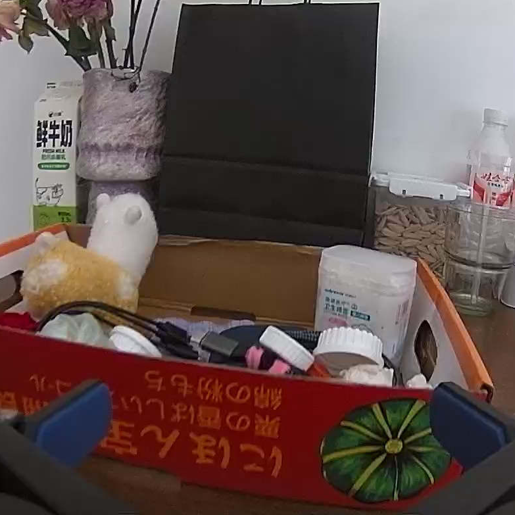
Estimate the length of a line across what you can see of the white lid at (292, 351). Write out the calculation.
True size ≈ 2.9 cm
Endpoints: (263, 332), (311, 364)
Size in the image = √((311 − 263)² + (364 − 332)²) = 58 px
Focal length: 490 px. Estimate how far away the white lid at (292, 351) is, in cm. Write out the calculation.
Distance from the camera = focal length × true size / size in the image = 490 × 2.9 / 58 = 24.5 cm
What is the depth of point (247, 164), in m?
0.562
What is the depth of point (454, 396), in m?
0.118
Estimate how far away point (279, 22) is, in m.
0.523
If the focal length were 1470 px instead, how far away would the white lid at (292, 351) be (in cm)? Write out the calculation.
Distance from the camera = focal length × true size / size in the image = 1470 × 2.9 / 58 = 73.5 cm
